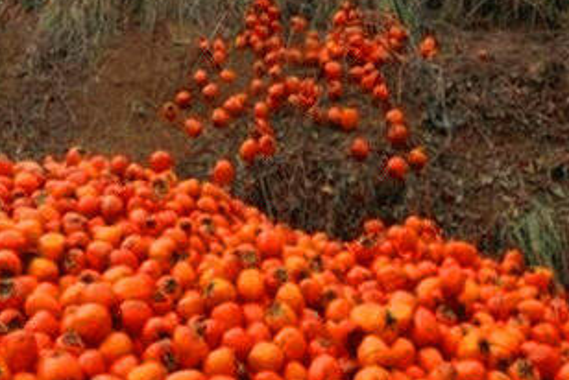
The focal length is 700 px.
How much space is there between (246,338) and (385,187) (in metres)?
2.18

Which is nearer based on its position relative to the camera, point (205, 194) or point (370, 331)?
point (370, 331)

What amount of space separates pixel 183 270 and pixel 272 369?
0.60 metres

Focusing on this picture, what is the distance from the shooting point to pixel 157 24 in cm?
584

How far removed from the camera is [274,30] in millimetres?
5662

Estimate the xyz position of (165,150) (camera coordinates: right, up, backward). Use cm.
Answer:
(-81, 27, -471)

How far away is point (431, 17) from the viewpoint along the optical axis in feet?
19.2

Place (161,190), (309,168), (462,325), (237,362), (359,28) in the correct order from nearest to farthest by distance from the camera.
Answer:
1. (237,362)
2. (462,325)
3. (161,190)
4. (309,168)
5. (359,28)

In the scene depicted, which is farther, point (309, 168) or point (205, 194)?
point (309, 168)

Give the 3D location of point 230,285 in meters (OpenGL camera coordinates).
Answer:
(-0.20, -0.34, -2.53)

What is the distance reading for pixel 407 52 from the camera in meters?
5.28

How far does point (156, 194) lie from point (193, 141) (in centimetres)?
147

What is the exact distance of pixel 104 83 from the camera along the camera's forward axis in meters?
5.31

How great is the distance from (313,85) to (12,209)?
7.76 feet

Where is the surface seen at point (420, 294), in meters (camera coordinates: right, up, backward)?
(0.55, -0.42, -2.85)

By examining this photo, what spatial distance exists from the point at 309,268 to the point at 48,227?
1.09 meters

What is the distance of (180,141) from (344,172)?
4.00 ft

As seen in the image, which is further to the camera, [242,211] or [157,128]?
[157,128]

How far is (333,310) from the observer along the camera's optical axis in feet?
8.47

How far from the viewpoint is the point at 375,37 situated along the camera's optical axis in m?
5.32

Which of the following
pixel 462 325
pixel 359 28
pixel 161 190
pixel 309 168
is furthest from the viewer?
pixel 359 28

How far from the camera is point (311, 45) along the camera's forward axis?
5.28 metres

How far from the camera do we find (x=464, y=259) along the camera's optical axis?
338cm
